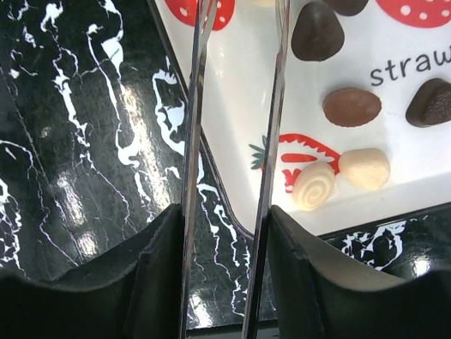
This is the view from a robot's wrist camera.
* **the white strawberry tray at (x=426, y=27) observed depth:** 8.3in
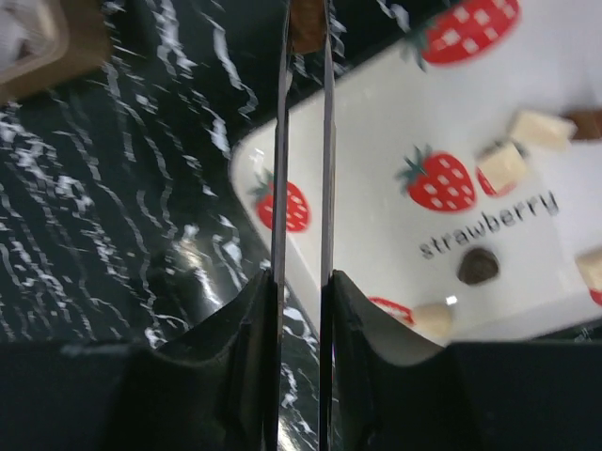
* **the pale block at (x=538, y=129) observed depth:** 10.3in
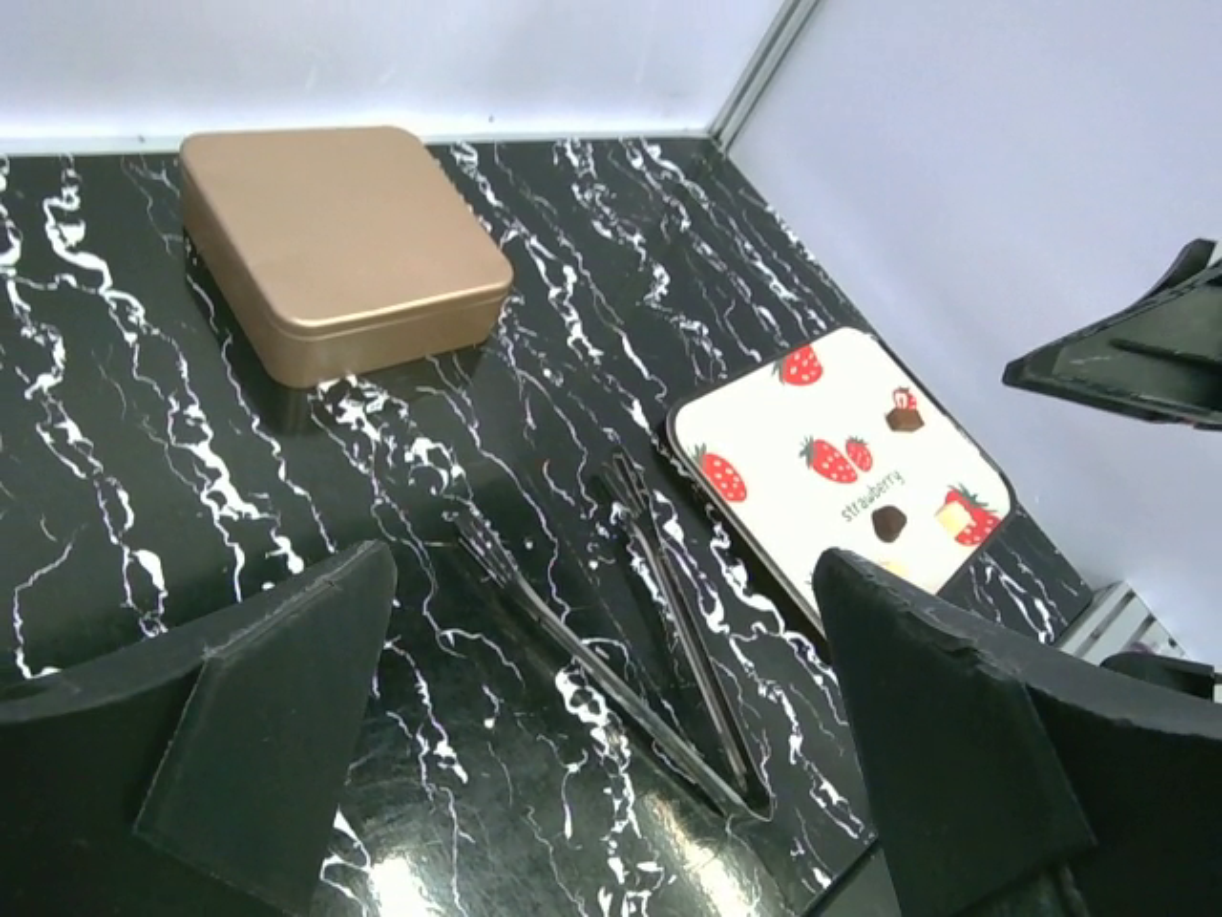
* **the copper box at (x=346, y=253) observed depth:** 20.0in
